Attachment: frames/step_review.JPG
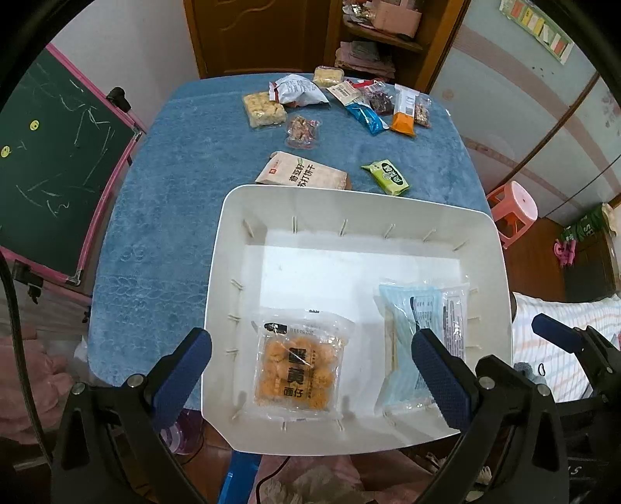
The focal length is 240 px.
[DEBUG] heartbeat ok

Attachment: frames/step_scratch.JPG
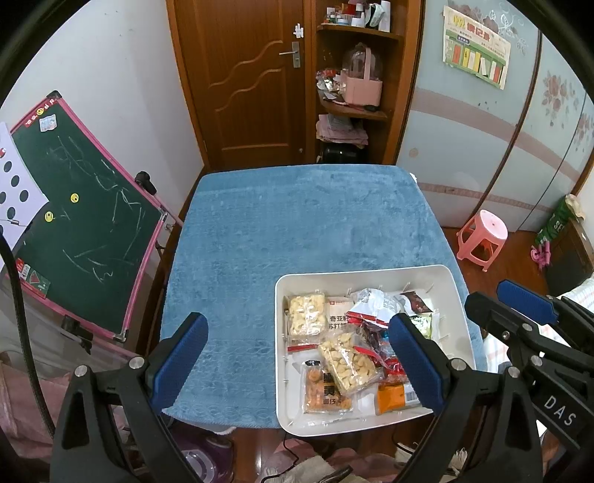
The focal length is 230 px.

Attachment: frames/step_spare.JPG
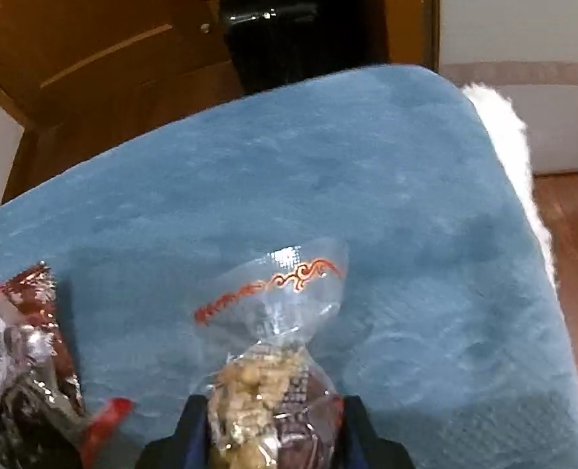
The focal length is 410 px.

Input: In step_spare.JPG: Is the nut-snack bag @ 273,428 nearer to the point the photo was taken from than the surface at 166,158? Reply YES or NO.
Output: YES
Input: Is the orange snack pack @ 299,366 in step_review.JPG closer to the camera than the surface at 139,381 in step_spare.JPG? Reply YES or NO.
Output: NO
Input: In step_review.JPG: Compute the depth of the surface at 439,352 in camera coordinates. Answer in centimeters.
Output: about 8.4 cm
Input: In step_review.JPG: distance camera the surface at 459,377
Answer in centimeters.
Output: about 6.6 cm
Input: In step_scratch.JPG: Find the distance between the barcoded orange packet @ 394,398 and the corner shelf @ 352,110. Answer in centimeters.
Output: about 106.7 cm
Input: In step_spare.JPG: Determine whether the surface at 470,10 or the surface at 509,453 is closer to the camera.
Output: the surface at 509,453
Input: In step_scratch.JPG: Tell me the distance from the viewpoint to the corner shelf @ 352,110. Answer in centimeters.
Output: about 88.0 cm
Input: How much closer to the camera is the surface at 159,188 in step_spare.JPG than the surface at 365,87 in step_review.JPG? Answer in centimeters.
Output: 22.1 cm
